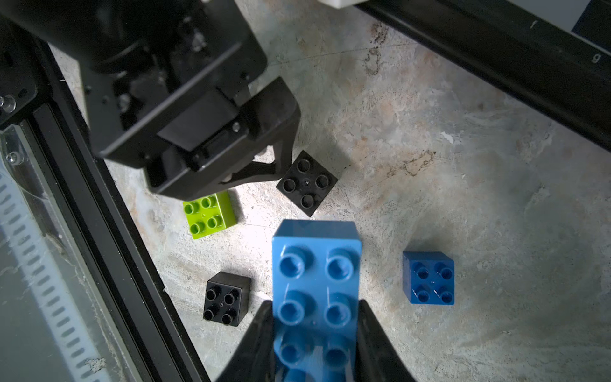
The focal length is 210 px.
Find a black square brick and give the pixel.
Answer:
(306,183)

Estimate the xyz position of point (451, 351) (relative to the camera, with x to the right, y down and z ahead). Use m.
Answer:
(0.118, 0.128, 0.180)

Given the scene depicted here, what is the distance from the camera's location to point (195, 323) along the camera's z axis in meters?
0.206

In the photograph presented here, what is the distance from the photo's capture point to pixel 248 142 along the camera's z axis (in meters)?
0.092

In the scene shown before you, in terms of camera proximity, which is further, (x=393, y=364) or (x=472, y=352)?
(x=472, y=352)

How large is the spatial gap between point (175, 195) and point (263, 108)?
0.053m

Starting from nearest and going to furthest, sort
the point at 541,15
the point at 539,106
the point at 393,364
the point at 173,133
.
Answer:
1. the point at 393,364
2. the point at 173,133
3. the point at 541,15
4. the point at 539,106

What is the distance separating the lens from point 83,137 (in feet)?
0.678

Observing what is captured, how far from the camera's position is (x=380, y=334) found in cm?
6.4

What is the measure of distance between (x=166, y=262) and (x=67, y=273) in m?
0.105

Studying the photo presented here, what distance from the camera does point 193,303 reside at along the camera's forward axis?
20.4cm

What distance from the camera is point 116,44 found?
0.065m

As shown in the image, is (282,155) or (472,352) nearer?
(282,155)

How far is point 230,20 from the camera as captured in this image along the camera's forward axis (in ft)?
0.227

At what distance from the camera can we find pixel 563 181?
0.164 meters

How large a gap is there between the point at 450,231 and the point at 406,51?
0.456 feet

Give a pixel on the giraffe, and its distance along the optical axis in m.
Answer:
[315,265], 0.073 m

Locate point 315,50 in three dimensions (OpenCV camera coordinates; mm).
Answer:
(3, -106, 177)

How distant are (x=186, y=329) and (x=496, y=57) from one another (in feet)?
1.104
